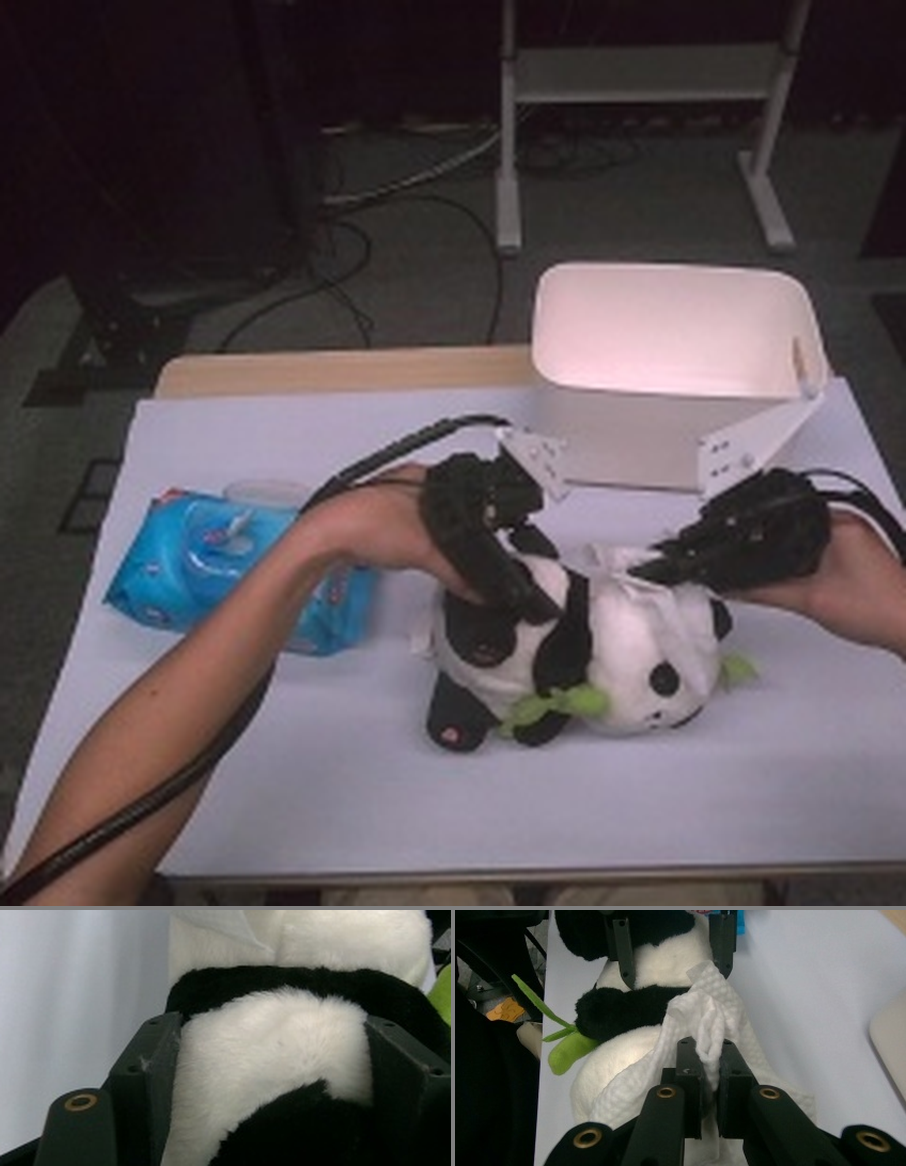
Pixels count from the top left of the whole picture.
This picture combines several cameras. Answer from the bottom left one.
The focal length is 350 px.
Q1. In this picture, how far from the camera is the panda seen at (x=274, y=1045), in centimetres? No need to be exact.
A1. ~9 cm

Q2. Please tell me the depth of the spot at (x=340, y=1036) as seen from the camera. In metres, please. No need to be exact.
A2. ~0.09 m

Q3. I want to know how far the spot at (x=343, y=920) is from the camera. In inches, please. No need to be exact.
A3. ~5 in

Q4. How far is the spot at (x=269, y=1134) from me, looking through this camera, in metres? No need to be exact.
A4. ~0.08 m

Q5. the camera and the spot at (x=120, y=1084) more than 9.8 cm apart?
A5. No

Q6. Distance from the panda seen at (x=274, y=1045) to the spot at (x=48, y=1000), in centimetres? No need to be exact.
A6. ~19 cm

